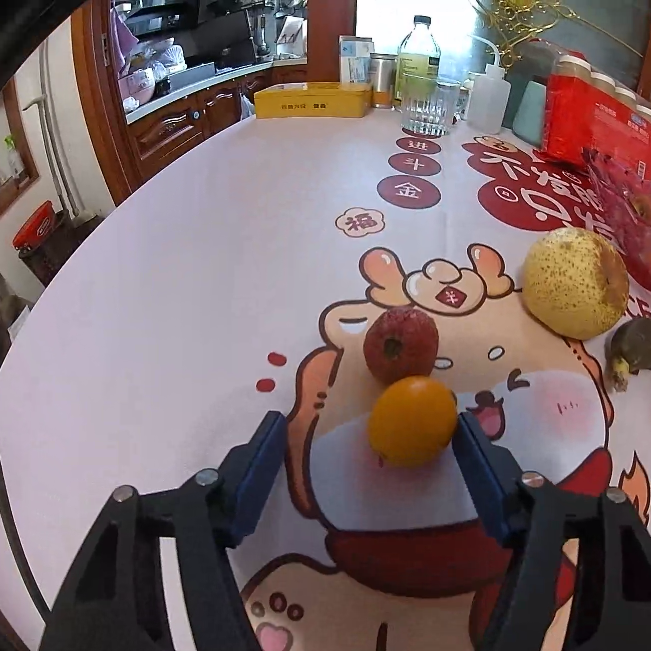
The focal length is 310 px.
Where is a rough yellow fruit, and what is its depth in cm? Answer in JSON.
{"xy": [574, 274], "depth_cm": 12.5}
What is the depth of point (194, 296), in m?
0.16
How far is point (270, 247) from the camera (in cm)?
19.0
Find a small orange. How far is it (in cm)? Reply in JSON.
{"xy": [413, 419], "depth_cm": 10.0}
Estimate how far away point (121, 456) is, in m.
0.11
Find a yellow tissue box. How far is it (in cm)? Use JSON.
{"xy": [313, 98], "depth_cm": 36.0}
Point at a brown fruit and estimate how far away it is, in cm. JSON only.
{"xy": [402, 340], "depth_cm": 12.0}
